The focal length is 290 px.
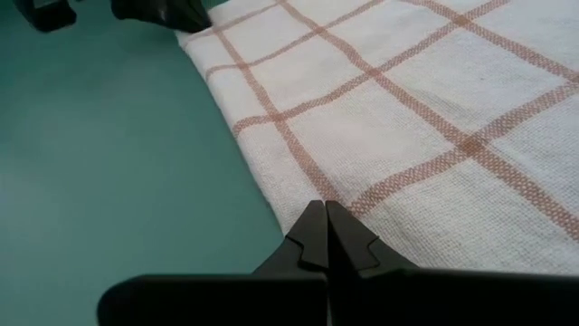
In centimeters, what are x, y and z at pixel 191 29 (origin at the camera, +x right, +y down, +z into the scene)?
(-8.5, -11.3, 24.5)

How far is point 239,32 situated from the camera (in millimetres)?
235

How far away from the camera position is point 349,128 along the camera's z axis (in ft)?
0.50

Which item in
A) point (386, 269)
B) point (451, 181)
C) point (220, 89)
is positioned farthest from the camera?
point (220, 89)

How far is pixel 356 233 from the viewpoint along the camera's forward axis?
0.08m

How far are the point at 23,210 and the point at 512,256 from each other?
0.833 feet

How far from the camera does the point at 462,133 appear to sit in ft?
0.45

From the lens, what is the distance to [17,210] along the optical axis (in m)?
0.18

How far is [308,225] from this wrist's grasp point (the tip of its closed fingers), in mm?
27

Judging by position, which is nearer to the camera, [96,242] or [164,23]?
[96,242]

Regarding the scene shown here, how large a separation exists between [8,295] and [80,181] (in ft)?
0.21

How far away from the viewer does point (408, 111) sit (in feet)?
0.50

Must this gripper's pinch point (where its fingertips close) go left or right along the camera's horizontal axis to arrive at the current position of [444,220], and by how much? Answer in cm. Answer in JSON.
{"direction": "right", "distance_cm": 5.0}

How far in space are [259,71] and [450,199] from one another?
0.14 metres

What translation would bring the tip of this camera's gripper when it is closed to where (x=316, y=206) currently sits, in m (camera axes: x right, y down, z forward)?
(-0.003, -0.005, -0.011)

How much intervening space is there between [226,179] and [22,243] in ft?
0.40

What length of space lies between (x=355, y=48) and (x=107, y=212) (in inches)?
6.89

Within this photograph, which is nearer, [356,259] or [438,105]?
[356,259]

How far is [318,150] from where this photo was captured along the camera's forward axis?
0.15 m

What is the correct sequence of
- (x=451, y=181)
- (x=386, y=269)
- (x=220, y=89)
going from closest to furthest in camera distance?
(x=386, y=269)
(x=451, y=181)
(x=220, y=89)

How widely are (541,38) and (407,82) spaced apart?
0.07m

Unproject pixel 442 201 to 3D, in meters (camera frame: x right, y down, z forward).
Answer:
(0.062, 0.015, 0.122)

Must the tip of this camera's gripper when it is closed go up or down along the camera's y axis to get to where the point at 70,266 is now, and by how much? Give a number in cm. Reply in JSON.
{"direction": "down", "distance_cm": 3.1}

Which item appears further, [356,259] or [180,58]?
[180,58]

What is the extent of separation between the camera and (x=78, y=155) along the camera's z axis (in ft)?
0.64

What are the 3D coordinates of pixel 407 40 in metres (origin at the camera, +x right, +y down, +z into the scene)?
(0.070, -0.076, 0.180)

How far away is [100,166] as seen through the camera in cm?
18.3
